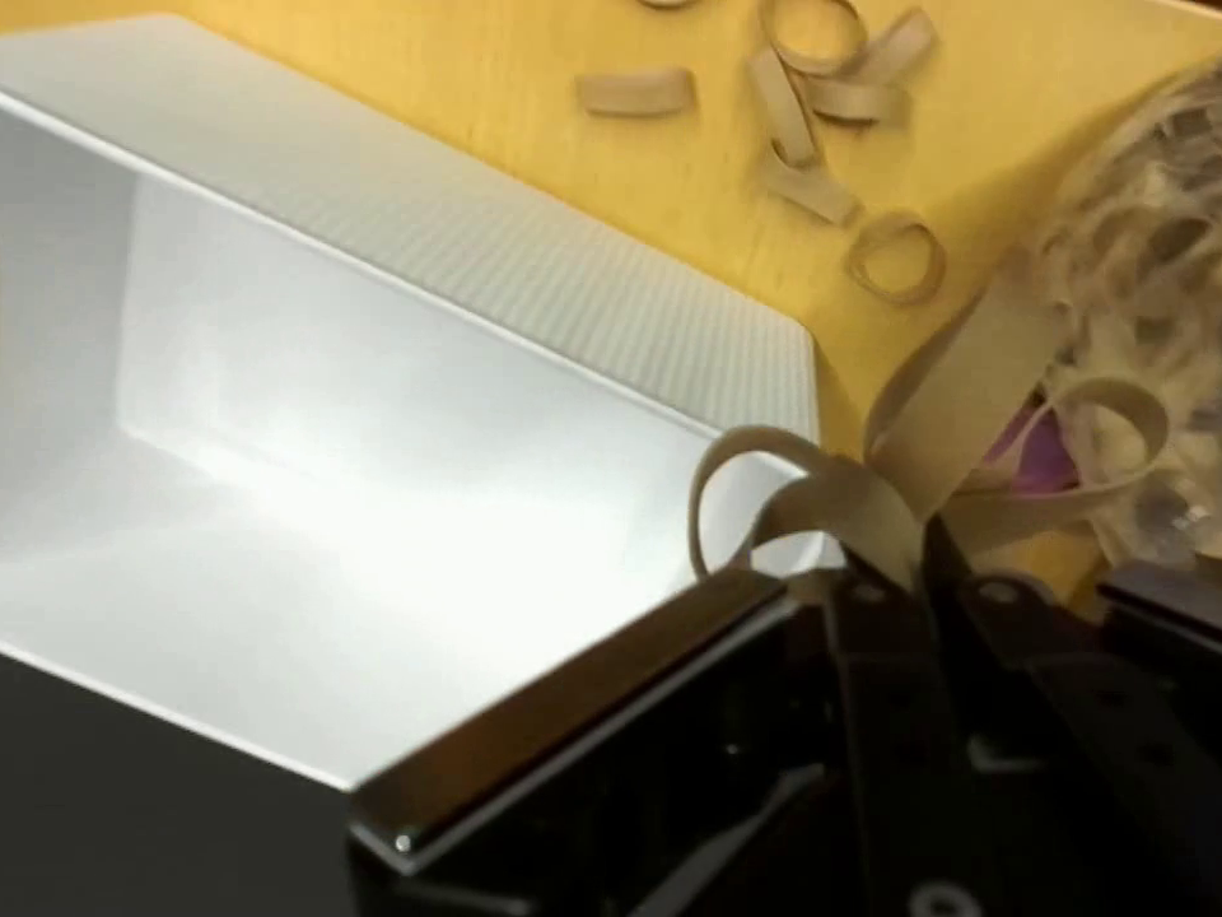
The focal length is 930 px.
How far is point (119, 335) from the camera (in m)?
0.533
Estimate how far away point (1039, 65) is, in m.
0.412
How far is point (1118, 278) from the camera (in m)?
0.340
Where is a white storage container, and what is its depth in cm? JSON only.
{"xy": [299, 488], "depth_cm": 58.9}
